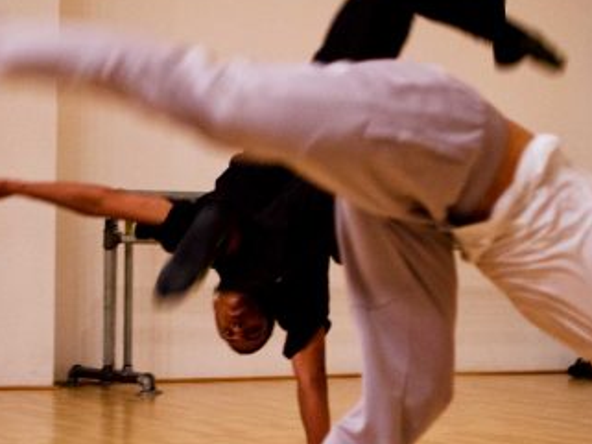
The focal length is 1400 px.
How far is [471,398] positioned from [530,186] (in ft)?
17.2

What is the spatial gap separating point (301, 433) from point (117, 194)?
266 cm

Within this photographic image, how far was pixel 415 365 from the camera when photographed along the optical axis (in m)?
2.42

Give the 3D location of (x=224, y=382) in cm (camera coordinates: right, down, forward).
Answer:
(-42, 94, 821)

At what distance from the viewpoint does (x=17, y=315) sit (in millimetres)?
7606

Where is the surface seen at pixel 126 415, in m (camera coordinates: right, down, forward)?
(-0.77, 0.88, 6.34)

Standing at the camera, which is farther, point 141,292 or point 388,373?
point 141,292

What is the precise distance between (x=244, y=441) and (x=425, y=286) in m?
3.14

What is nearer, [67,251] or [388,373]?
[388,373]

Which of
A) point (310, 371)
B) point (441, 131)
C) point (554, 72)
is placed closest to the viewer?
point (441, 131)

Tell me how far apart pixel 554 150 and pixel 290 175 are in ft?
3.81

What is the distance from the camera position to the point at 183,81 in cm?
200

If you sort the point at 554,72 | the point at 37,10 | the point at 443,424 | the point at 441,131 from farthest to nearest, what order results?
the point at 37,10
the point at 443,424
the point at 554,72
the point at 441,131

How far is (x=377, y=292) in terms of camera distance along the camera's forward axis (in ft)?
7.94

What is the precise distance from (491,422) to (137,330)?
2.62 m

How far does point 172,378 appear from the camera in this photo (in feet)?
26.8

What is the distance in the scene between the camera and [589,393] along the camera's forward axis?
7871mm

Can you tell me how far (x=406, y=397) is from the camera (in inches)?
95.6

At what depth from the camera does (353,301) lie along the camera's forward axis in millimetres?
2467

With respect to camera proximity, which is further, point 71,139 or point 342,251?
point 71,139

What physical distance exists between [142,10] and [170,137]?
0.75 metres

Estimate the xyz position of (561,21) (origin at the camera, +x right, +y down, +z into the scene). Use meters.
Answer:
(1.79, -1.36, 9.51)

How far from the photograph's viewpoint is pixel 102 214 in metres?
3.32
